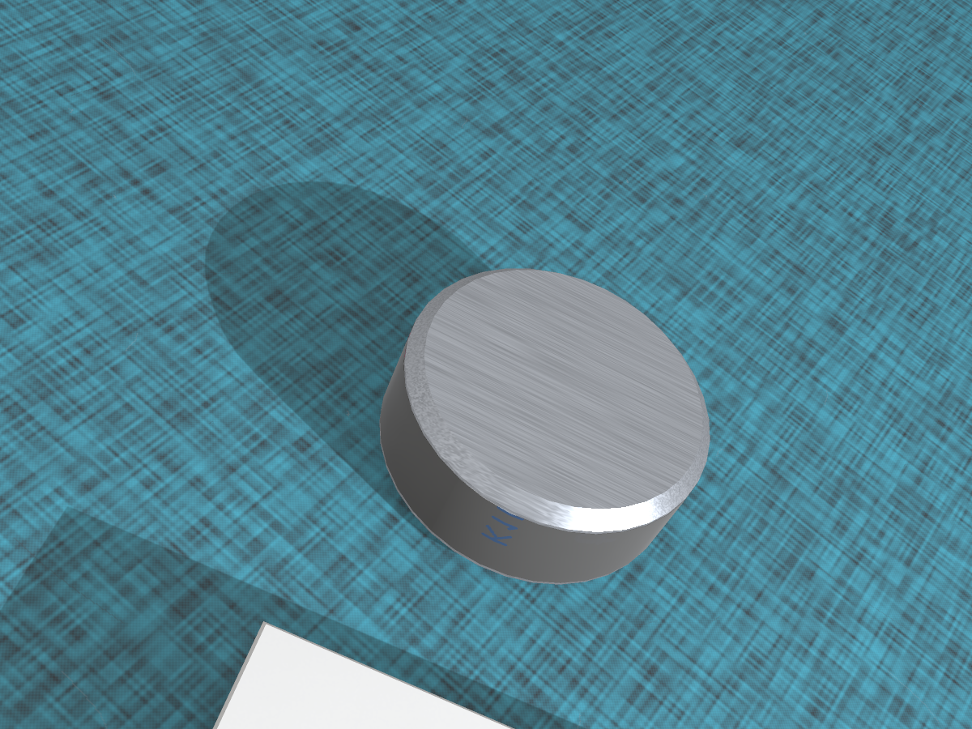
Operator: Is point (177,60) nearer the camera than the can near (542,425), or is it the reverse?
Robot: the can near (542,425)
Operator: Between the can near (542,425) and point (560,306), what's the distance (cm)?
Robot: 4.2 cm
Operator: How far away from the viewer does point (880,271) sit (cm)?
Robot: 45.9 cm
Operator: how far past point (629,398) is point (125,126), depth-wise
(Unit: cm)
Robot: 5.3 cm
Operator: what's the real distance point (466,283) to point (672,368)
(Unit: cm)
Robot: 6.1 cm
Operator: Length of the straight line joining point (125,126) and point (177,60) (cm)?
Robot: 3.8 cm
